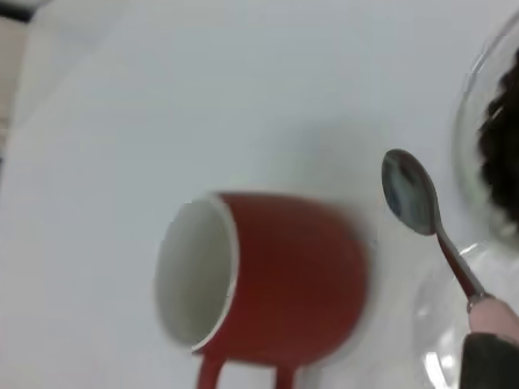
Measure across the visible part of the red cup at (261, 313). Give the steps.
Actual size ≈ 10.5 cm
Opposite edges: (159, 313), (360, 313)
Apparent size = 360 - 159 = 201 px
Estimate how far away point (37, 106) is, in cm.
84.1
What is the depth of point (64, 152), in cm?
75.3
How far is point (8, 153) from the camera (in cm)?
90.3
